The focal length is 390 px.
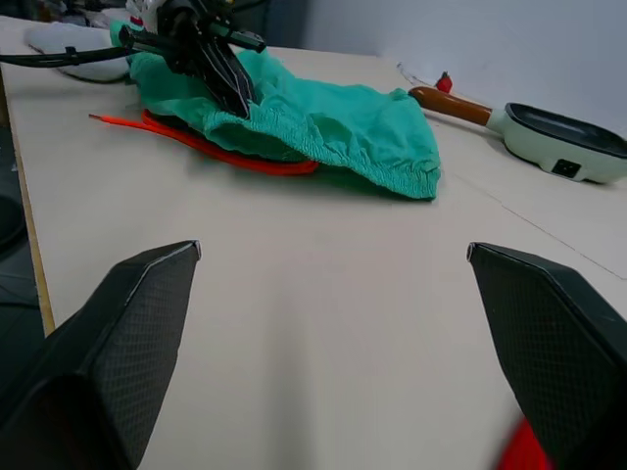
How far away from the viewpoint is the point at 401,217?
0.310 metres

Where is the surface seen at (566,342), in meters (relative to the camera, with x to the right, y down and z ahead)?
(0.042, 0.018, 0.063)

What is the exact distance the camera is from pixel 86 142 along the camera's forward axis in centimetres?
32.0

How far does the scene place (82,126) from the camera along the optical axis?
0.341 metres

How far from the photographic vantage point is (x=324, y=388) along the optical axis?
0.560 ft

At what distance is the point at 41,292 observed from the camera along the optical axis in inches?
7.30

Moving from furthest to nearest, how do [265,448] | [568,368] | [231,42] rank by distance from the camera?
[231,42] > [265,448] > [568,368]

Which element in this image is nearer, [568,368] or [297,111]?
[568,368]

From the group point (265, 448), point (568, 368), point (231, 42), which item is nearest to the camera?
point (568, 368)

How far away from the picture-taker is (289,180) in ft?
1.045

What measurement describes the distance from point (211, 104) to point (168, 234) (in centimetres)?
13.0

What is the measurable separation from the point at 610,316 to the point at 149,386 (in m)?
0.078

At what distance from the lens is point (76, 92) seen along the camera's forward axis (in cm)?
39.9

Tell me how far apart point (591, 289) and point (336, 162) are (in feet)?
0.842

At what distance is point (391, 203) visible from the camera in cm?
32.7

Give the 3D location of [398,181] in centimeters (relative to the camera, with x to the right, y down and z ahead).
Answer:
(7.5, -4.5, 33.8)

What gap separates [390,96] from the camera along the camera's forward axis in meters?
0.495

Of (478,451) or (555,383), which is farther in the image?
(478,451)

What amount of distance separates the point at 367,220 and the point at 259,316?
0.130 m

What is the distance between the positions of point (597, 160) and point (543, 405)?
21.08 inches

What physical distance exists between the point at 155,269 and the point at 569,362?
2.92 inches

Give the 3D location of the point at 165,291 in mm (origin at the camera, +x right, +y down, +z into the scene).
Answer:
(-30, 12, 77)
